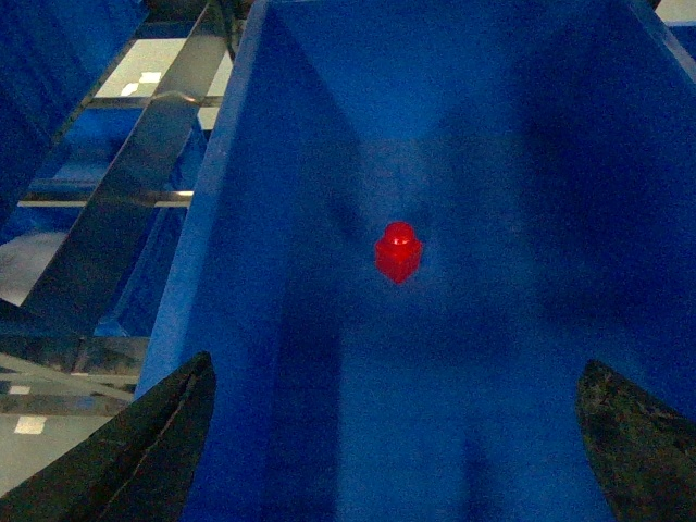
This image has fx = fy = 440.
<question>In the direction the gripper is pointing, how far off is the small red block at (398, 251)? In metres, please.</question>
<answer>0.266 m.</answer>
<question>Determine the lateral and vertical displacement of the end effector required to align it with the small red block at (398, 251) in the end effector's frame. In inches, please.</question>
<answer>Right by 1.0 in, then down by 4.3 in.</answer>
